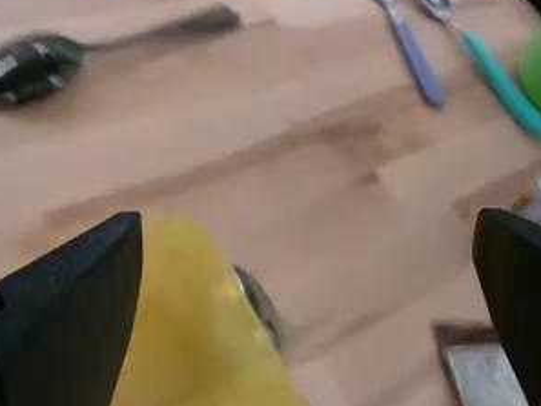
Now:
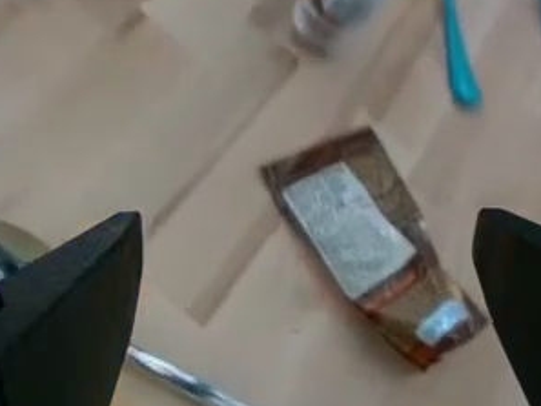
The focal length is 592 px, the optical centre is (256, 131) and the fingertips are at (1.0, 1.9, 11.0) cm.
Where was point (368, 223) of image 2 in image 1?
[511, 403]
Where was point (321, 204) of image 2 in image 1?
[475, 371]
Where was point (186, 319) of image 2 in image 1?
out of view
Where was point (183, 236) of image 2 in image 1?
[365, 349]
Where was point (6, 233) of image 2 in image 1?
[262, 293]
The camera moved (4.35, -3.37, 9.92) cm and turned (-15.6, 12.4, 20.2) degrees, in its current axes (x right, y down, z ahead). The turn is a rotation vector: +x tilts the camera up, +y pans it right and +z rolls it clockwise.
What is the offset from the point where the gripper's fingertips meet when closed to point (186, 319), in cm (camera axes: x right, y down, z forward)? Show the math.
In image 1: out of view, so can't triangulate
Depth by eye ≈ 25.5 cm
Right of the camera = (x − centre x) × depth / focal length = (186 − 256) × 25.5 / 592 = -3.0 cm
Down from the camera = (y − centre y) × depth / focal length = (319 − 131) × 25.5 / 592 = 8.1 cm
Offset = (right, down, depth) − fingertips = (-3.0, 8.1, 25.5) − (1.0, 1.9, 11.0) = (-4.0, 6.2, 14.5) cm
Is that point where the fingertips would close? no
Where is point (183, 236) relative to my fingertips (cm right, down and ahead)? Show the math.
In image 1: (365, 349)
Lens distortion: small
With the camera's turn undone = (365, 349) rotated by (15.6, -12.4, -20.2) degrees = (271, 153)
Shift in x = 271 − 183 = 88 px
Pixels from centre = 271 − 256 = 15 px
Depth = (focal length × move right − pixels from centre × move ahead) / shift = (592 × 4.35 − 15 × 9.92) / 88 = (2575.2 − 148.8) / 88 = 2426.4 / 88 = 27.6 cm
Right of the camera = (x − centre x) × depth / focal length = (183 − 256) × 27.6 / 592 = -3.4 cm
Down from the camera = (y − centre y) × depth / focal length = (236 − 131) × 27.6 / 592 = 4.9 cm
Offset = (right, down, depth) − fingertips = (-3.4, 4.9, 27.6) − (1.0, 1.9, 11.0) = (-4.4, 3.0, 16.6) cm
Is that point where the fingertips would close? no
